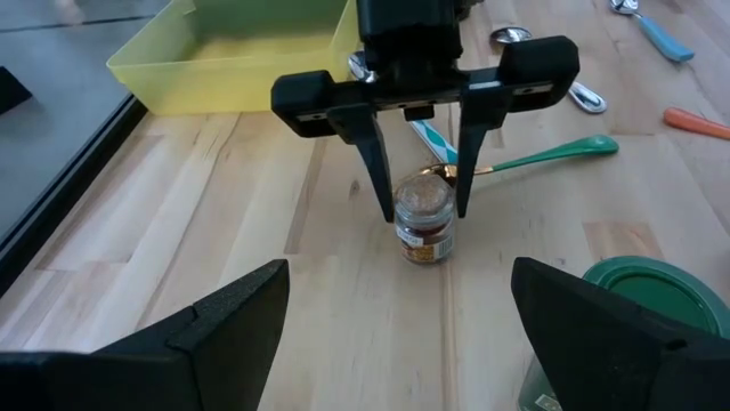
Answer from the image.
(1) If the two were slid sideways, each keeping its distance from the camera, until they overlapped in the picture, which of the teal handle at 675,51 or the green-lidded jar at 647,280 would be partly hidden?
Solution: the teal handle
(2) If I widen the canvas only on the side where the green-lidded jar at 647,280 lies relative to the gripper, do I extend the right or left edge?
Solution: right
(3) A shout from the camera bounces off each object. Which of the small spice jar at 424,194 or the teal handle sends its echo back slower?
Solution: the teal handle
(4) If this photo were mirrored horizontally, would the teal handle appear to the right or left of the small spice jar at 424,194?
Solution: left
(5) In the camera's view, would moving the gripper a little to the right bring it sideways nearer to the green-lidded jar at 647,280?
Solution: yes
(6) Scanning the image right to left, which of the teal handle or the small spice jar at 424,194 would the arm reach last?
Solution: the small spice jar
